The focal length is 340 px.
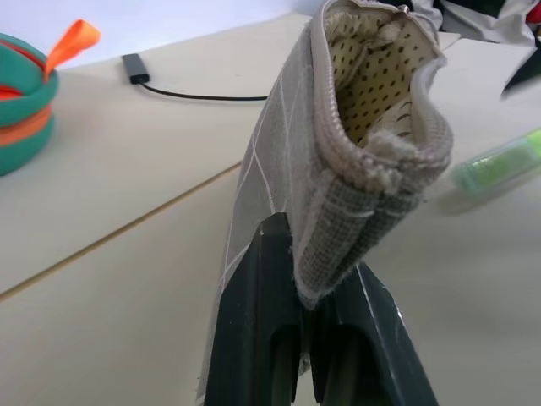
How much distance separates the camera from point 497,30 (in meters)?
0.857

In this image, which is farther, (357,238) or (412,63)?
(412,63)

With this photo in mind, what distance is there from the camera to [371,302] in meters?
0.061

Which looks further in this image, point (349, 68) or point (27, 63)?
point (27, 63)

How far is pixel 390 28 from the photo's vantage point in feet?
0.366

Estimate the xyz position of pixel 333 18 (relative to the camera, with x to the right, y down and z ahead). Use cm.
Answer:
(2.1, -6.1, 10.7)

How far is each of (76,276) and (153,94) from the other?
0.255 meters

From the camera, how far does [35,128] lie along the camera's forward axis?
26.2 cm

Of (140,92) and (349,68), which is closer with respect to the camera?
(349,68)

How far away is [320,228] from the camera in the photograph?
0.183ft

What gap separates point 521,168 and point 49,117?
406 millimetres

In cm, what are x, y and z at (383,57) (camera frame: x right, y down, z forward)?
(4.1, -5.2, 11.8)

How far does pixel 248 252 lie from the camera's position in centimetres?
7.0

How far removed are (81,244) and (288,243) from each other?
0.186 metres

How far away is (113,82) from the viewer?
41.5cm

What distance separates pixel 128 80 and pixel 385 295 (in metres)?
0.443

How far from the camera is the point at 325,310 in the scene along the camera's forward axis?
0.061 metres
